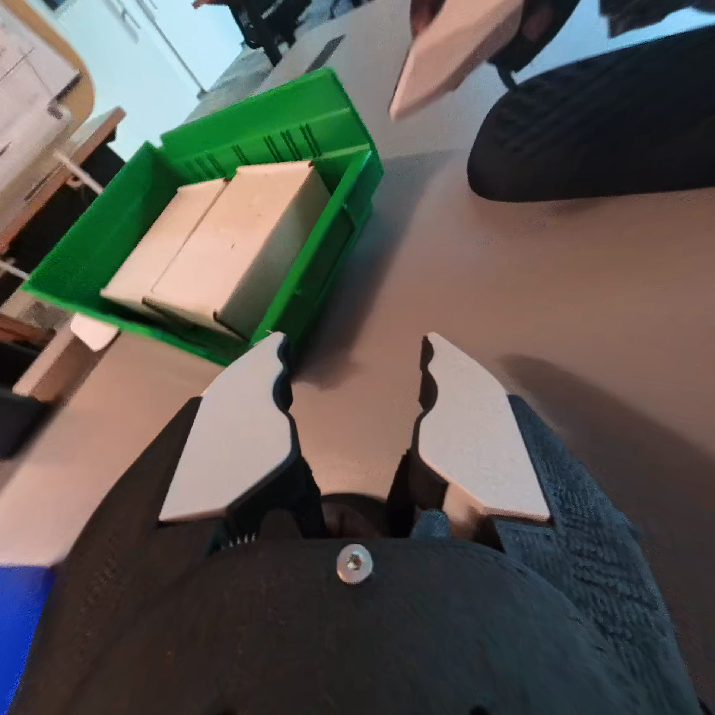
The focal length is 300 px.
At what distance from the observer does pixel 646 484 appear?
124 mm

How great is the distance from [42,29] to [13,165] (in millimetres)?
147

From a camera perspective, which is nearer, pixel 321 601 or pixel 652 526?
pixel 321 601

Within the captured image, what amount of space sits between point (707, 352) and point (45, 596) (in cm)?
43.7

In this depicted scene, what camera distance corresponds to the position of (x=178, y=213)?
1.079 ft

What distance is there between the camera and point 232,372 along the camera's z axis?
10.0cm

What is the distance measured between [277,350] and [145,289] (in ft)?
0.804

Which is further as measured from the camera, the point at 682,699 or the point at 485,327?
the point at 485,327

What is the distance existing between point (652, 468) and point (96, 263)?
48.0cm

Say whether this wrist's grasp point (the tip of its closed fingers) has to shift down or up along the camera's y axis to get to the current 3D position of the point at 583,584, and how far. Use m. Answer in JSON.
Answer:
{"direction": "down", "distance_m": 0.048}

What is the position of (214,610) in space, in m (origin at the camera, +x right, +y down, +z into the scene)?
(-0.021, 0.037, 0.044)

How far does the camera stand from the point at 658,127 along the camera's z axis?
0.564ft

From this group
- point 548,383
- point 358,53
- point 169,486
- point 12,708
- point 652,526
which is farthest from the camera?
point 358,53

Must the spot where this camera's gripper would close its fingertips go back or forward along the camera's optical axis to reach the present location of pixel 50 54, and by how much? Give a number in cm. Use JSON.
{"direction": "forward", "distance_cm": 17.7}

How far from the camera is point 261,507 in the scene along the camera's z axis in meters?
0.067

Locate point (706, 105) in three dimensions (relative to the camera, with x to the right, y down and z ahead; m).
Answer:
(0.192, -0.139, 0.165)

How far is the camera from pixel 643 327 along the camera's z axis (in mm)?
149

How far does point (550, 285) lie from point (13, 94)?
1.764ft

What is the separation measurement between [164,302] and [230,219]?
9.3 cm

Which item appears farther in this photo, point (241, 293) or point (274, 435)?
point (241, 293)

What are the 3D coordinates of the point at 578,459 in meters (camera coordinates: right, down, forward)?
(0.101, 0.047, 0.138)

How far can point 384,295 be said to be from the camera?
0.230m

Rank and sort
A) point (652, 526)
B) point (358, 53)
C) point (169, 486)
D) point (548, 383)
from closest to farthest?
1. point (169, 486)
2. point (652, 526)
3. point (548, 383)
4. point (358, 53)

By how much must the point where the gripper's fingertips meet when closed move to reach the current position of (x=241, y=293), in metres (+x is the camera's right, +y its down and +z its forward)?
(-0.087, -0.039, 0.082)

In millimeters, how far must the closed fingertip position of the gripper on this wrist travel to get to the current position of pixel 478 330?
87

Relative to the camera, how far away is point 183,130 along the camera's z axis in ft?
1.003

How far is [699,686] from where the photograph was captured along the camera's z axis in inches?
3.89
